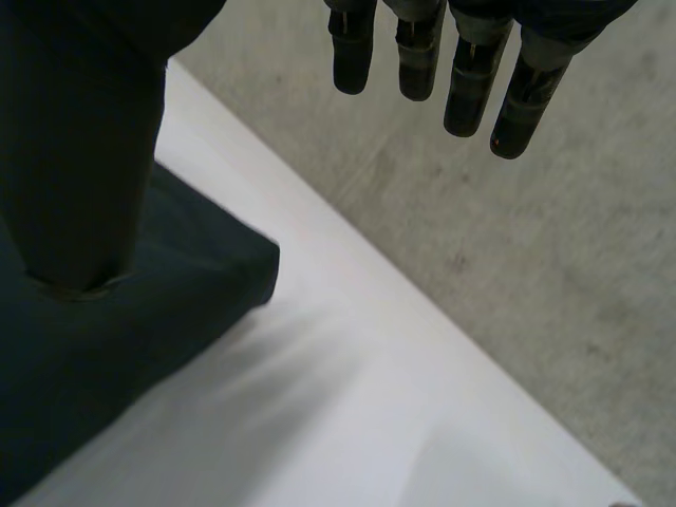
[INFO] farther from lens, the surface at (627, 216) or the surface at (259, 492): surface at (627, 216)
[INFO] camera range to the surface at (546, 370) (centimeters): 57
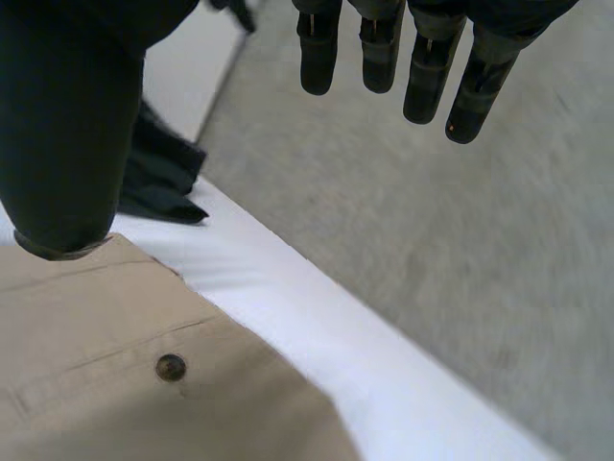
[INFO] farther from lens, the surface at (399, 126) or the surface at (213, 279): surface at (399, 126)
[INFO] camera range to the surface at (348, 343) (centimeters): 50
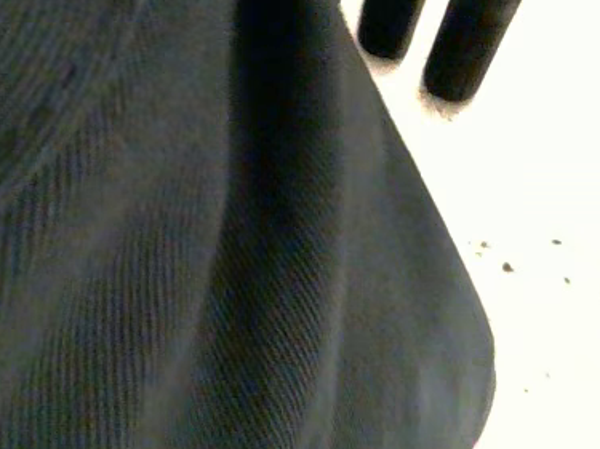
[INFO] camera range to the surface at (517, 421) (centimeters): 50
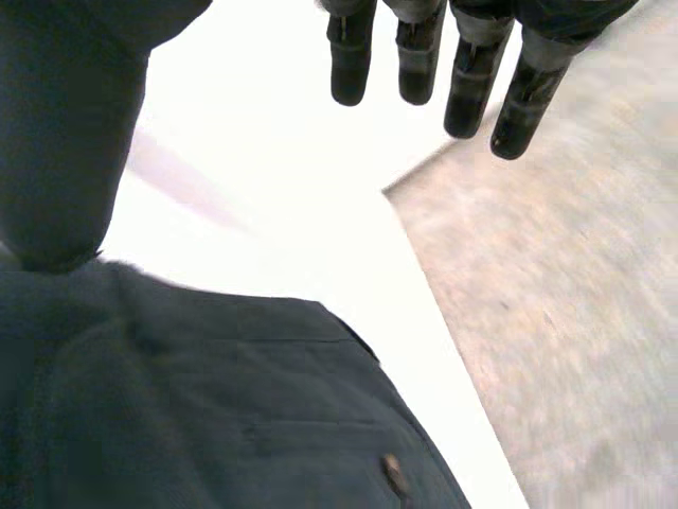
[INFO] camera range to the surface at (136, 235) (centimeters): 25
